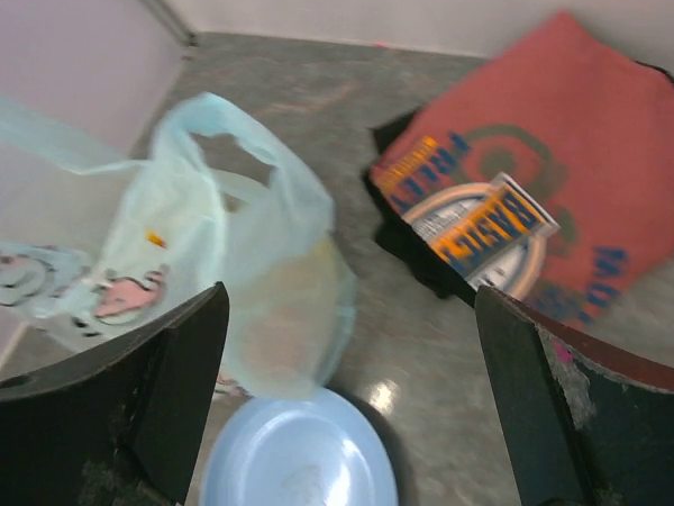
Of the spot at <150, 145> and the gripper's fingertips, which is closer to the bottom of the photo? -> the gripper's fingertips
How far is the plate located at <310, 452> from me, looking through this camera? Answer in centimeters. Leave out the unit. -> 42.6
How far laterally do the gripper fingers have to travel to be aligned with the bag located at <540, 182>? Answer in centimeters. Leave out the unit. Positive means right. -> 16.6
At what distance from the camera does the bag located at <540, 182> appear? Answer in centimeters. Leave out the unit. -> 38.7
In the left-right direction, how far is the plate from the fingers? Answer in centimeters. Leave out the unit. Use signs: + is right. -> -4.3
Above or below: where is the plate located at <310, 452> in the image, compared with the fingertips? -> below
